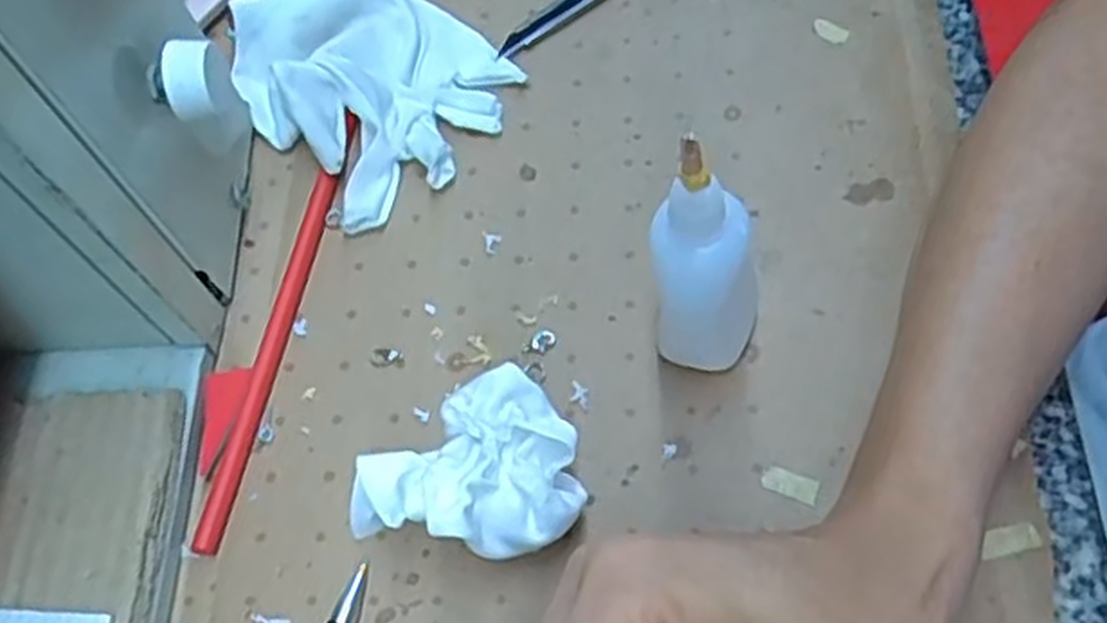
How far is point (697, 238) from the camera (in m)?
0.285
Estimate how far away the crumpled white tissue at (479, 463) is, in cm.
30.6
